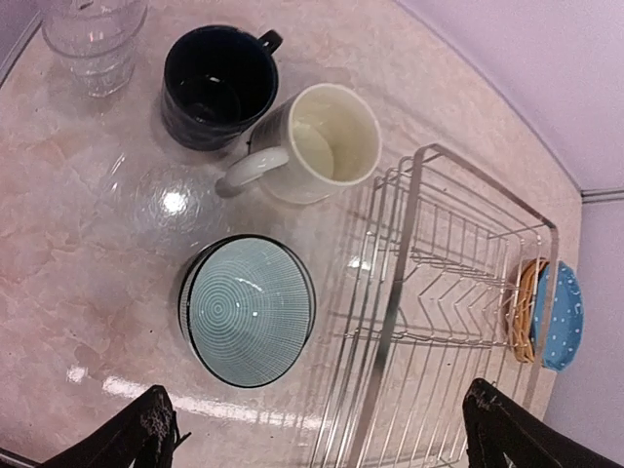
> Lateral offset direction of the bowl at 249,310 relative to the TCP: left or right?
left
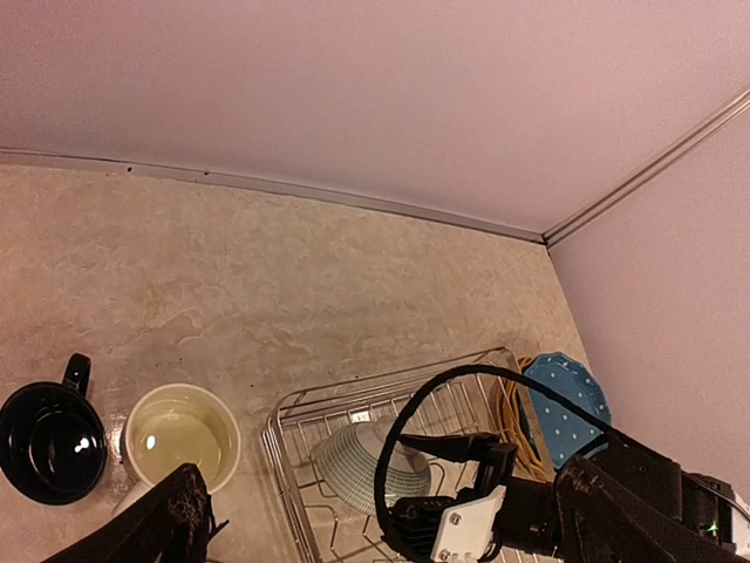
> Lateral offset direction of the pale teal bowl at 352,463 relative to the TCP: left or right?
left
